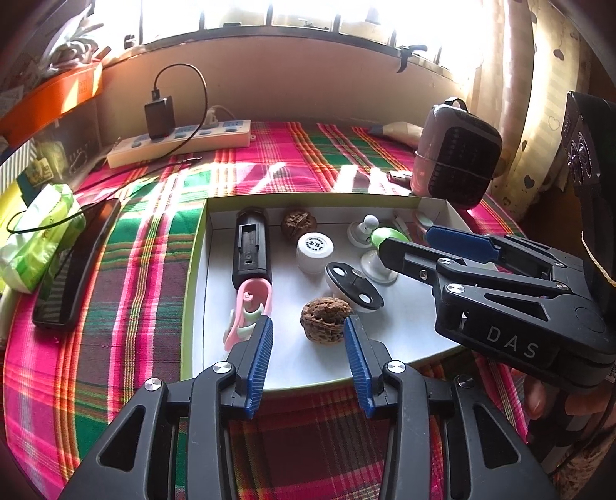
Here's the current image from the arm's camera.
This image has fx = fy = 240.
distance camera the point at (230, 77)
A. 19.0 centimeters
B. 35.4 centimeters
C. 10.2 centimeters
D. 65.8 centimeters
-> B
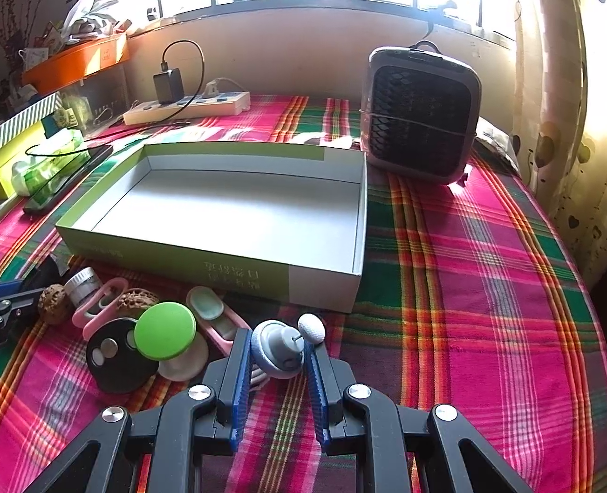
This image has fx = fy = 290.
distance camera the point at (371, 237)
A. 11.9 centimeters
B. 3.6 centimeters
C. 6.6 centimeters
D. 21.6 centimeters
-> D
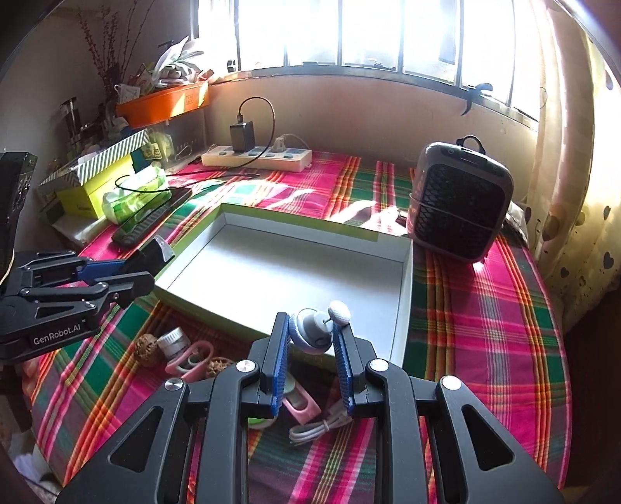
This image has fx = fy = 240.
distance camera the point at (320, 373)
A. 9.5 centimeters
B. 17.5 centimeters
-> B
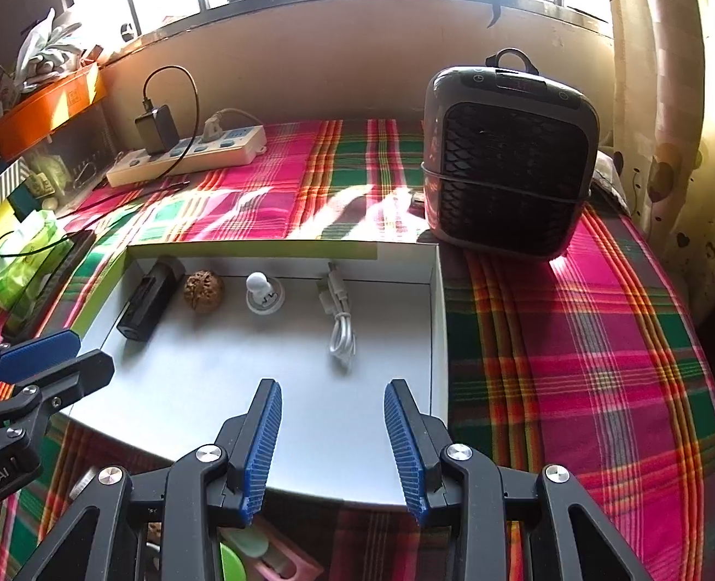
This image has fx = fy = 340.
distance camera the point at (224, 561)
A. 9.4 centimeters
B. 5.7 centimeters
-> A
